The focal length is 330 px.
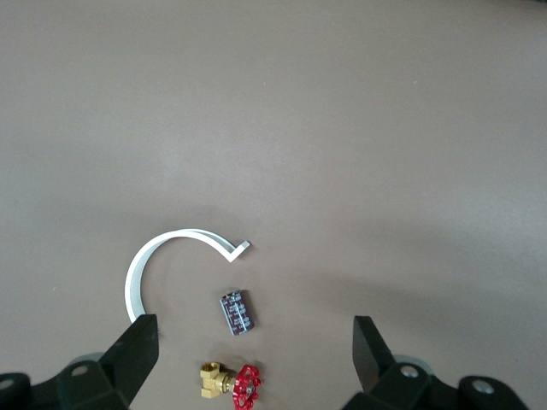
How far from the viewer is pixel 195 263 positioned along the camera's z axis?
0.427 m

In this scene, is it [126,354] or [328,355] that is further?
[328,355]

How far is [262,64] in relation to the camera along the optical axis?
15.96 inches

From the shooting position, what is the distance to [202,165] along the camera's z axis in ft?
1.382

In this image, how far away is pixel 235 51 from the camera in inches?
16.15

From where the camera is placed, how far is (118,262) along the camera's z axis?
444 mm

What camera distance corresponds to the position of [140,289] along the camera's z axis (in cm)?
44.0

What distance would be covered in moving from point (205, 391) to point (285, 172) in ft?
0.946

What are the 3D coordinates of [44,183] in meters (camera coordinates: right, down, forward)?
(-0.322, -0.035, 0.457)

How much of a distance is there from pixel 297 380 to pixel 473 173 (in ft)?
1.066

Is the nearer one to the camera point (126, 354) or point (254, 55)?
point (126, 354)

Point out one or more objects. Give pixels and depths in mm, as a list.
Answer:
- red-handled brass valve [235, 384]: 380 mm
- white curved clip [138, 273]: 429 mm
- small dark capacitor [238, 313]: 395 mm

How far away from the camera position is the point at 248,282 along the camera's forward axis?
0.418 metres

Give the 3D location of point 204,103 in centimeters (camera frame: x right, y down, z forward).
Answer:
(-9.0, -13.3, 41.8)

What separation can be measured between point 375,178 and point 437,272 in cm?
13.0

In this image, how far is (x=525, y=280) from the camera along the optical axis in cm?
36.9

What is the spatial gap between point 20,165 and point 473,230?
0.597 m
